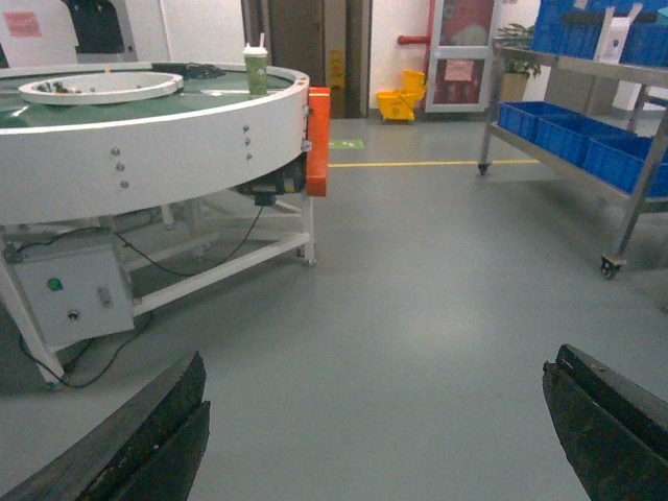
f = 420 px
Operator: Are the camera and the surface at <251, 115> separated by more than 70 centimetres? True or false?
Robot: true
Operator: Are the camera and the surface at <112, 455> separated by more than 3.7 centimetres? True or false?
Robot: true
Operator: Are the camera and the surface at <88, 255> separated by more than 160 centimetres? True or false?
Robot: false
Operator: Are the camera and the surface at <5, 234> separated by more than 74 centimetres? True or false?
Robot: true
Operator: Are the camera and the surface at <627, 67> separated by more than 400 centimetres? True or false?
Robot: false
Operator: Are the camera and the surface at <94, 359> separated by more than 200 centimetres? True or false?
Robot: false
